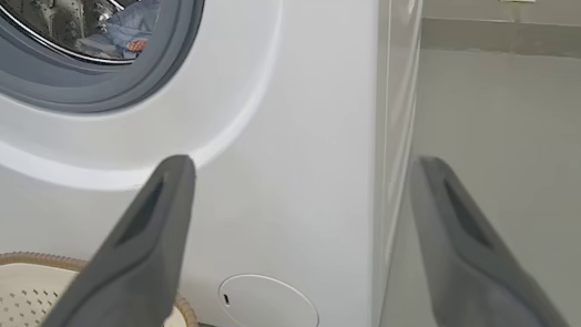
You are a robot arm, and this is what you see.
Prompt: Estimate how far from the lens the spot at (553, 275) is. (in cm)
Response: 68

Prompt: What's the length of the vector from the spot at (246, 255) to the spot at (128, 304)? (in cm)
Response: 46

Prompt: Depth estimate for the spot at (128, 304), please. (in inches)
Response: 3

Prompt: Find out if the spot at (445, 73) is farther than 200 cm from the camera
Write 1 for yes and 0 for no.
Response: 0

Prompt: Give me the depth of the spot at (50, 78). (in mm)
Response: 505

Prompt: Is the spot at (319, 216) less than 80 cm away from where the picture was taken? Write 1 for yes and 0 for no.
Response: 1

